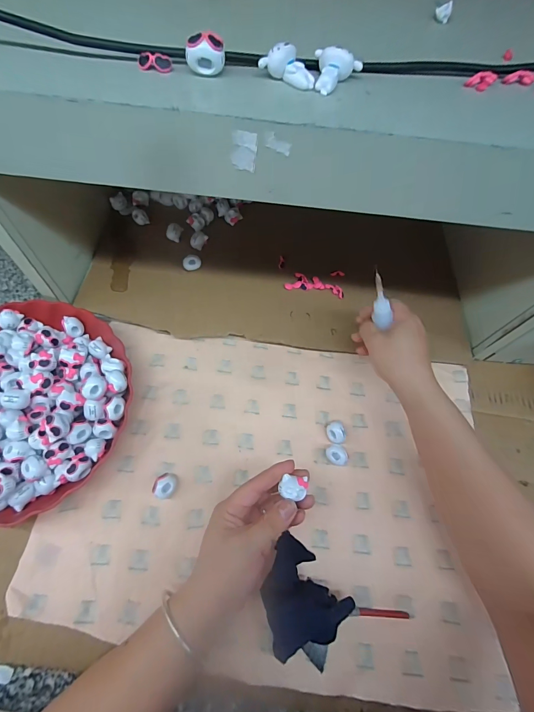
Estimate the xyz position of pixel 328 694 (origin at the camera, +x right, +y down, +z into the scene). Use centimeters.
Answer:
(5.3, 29.9, 30.0)

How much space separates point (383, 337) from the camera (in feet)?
1.158

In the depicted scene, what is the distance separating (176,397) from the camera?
40.3 centimetres

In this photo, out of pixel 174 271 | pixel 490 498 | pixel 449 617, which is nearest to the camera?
pixel 490 498

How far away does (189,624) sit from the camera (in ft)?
0.862

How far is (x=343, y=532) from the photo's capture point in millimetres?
361

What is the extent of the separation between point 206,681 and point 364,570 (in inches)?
7.02

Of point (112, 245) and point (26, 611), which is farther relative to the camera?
point (112, 245)

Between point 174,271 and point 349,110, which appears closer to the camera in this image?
point 349,110

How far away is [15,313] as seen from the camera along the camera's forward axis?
37.8cm

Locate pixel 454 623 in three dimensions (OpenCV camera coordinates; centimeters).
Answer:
(18.3, 26.2, 33.7)

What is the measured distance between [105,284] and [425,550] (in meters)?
0.503

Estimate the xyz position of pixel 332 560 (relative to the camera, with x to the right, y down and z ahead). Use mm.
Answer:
(67, 211, 348)

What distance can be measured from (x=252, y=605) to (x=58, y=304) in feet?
1.282

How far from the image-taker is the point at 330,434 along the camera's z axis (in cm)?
39.4

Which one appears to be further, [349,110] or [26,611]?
[26,611]

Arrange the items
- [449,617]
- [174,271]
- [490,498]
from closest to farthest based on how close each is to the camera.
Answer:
[490,498], [449,617], [174,271]

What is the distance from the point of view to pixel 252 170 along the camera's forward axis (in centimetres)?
23.2

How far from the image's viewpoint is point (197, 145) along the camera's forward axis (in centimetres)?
21.8

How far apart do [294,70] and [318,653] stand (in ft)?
1.573

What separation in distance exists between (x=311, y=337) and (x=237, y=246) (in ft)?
0.602

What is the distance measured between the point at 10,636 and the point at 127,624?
103 millimetres

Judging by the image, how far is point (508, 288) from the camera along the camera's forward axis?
1.396 ft
